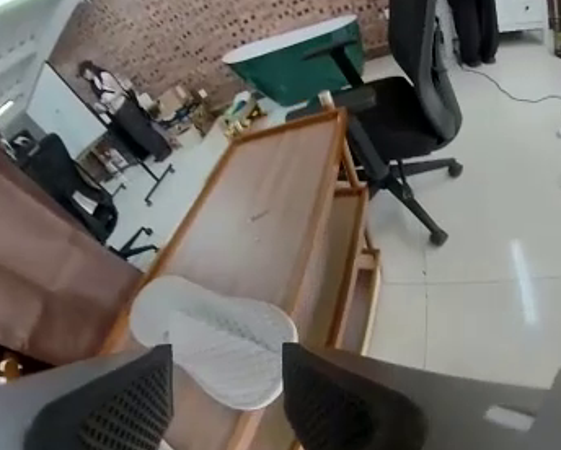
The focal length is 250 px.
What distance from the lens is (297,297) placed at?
27.0 centimetres

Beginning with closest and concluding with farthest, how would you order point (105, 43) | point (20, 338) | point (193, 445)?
point (193, 445), point (20, 338), point (105, 43)

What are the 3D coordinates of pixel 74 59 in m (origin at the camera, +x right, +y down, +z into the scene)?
(-2.899, -2.534, 2.430)

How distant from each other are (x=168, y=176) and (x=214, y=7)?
1872mm

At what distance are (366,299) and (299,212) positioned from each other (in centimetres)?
55.3

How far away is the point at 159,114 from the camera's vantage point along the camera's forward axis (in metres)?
2.66

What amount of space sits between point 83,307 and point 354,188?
2.101 ft

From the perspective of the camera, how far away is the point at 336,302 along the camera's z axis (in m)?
0.47

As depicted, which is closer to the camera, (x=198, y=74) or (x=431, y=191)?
(x=431, y=191)

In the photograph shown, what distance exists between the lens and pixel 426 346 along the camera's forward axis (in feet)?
2.30

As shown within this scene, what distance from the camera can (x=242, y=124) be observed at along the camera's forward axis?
2133 mm

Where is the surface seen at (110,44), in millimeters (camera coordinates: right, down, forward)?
(-2082, -2405, 2287)

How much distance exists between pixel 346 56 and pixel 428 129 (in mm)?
522

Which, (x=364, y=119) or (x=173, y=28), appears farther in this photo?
(x=173, y=28)

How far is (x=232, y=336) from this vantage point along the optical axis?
220 mm

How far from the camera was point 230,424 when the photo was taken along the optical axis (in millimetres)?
195

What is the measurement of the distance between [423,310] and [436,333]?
0.09 metres

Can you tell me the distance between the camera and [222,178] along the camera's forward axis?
51.3cm

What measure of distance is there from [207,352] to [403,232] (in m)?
0.94

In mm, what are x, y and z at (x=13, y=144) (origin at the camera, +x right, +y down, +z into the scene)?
(-1347, -444, 785)

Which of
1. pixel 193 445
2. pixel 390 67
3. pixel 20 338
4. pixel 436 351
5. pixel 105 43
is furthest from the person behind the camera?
pixel 105 43

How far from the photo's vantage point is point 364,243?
0.80 meters

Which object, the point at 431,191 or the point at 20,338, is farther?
the point at 431,191
